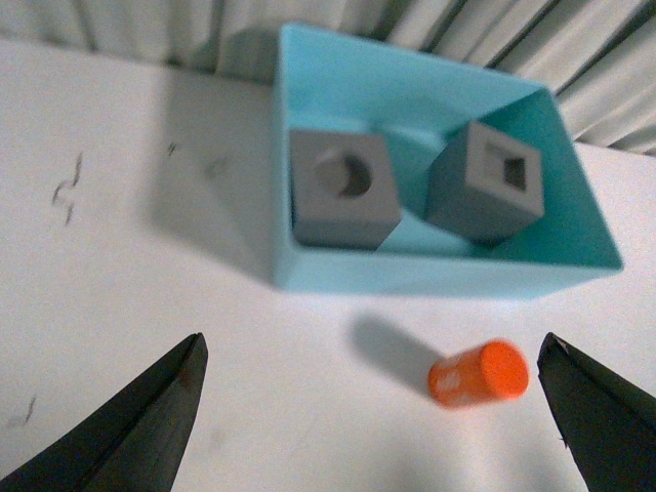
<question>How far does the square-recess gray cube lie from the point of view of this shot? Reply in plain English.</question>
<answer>Relative to the camera, the square-recess gray cube sits at a depth of 41.1 cm.</answer>
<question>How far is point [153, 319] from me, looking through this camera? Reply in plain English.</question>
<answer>Point [153, 319] sits 33.1 cm from the camera.</answer>
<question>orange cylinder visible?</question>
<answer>Yes</answer>
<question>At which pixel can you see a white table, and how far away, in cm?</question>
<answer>[132, 308], 33.0 cm</answer>
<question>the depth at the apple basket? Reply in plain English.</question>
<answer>I can't tell, because I don't see any apple basket.</answer>
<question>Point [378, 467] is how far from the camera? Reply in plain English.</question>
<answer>Point [378, 467] sits 33.3 cm from the camera.</answer>
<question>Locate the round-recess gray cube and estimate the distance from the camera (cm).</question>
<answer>[320, 209], 32.3 cm</answer>
